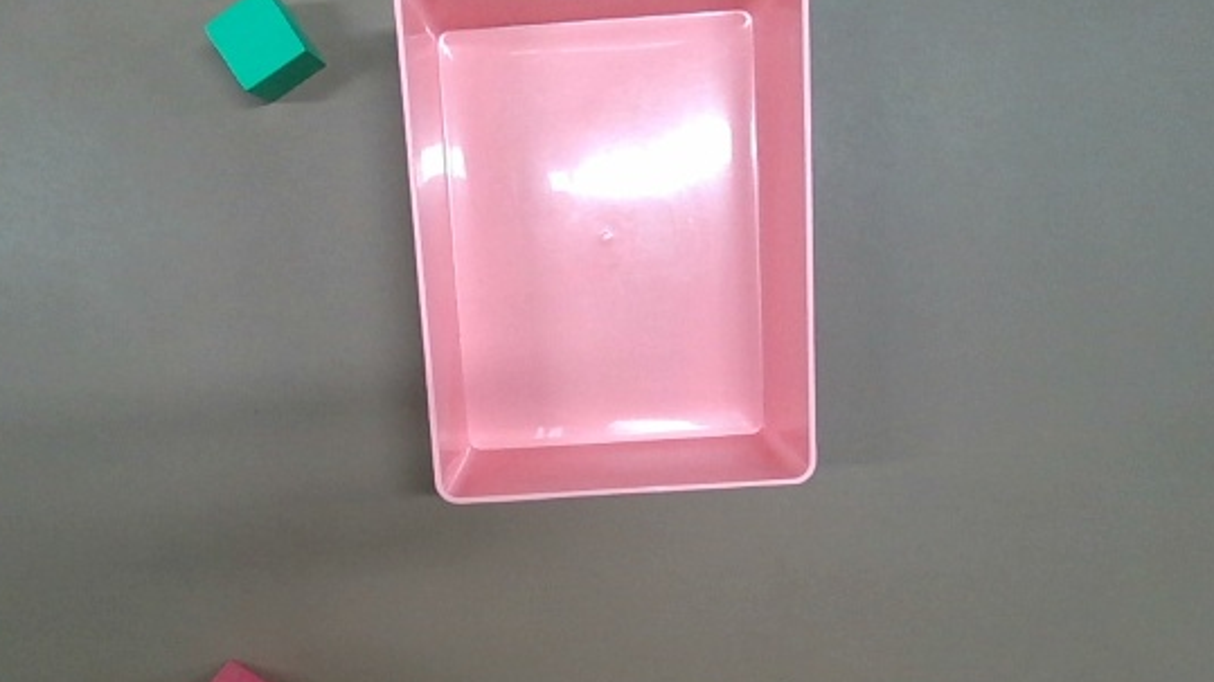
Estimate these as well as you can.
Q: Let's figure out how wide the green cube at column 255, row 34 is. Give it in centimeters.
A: 5.1 centimeters, roughly.
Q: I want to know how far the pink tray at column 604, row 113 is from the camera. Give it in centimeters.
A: I'd say 60.6 centimeters.
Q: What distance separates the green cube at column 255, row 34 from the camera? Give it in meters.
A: It's roughly 0.558 meters from the lens.
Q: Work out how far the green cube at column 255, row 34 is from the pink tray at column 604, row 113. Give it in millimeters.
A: ~235 millimeters
